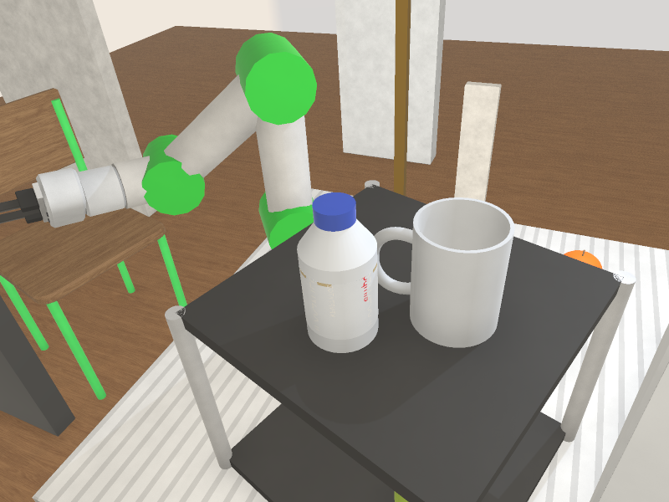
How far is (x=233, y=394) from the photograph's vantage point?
0.665m

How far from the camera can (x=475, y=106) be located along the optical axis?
2.210m

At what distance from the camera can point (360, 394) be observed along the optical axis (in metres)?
0.365

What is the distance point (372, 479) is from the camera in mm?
547

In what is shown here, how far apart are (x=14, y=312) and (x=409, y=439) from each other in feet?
7.201

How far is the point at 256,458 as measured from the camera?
1.885 feet

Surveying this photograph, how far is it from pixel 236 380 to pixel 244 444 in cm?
11.0

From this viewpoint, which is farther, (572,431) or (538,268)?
(572,431)

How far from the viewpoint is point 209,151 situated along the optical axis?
2.032 feet

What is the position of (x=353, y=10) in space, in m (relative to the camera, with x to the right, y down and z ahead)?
(0.093, -1.192, 2.523)

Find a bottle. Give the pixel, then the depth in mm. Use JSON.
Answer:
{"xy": [339, 276], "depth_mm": 350}

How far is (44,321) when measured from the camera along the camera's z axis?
2.008 metres

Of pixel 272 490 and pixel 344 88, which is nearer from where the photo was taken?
pixel 272 490

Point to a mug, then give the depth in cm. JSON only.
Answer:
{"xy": [451, 276], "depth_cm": 35.4}

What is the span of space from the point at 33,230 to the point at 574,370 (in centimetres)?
168.1

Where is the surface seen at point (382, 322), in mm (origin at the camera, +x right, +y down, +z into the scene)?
(40, 59, 421)

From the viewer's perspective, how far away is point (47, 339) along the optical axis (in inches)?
75.95

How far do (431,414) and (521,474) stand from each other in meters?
0.266

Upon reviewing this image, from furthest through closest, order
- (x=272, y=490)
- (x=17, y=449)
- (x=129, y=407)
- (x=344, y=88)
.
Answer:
(x=344, y=88)
(x=17, y=449)
(x=129, y=407)
(x=272, y=490)
